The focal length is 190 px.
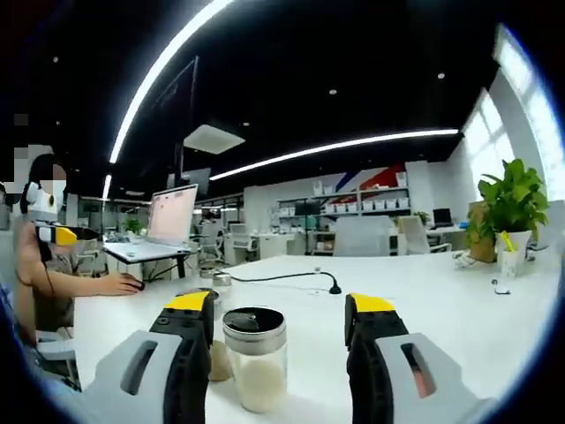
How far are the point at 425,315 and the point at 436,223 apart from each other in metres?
3.00

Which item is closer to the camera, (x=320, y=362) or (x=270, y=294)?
(x=320, y=362)

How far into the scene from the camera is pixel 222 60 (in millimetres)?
1539

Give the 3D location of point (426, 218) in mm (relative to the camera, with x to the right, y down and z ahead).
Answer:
(2479, 126, 2448)

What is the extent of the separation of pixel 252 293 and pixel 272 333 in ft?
1.42

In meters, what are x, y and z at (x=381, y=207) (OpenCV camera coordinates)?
(2.658, -0.106, 4.392)

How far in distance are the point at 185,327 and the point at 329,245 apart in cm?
537.5

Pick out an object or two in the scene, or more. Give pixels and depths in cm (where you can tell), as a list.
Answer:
- laptop (173, 217): 66.9 cm
- white table (442, 300)
- clear seasoning bottle (255, 357)

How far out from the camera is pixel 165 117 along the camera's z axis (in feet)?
1.99

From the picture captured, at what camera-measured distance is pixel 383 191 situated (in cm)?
441.9

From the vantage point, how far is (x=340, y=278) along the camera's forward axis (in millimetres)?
627

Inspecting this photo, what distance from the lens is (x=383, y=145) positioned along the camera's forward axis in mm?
4142

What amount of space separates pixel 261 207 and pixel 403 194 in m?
4.24

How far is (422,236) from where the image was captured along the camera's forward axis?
1.45 meters

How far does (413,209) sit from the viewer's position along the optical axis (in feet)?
12.81

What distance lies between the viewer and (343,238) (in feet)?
4.84

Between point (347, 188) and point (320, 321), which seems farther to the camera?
point (347, 188)

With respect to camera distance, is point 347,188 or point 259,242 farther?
point 347,188
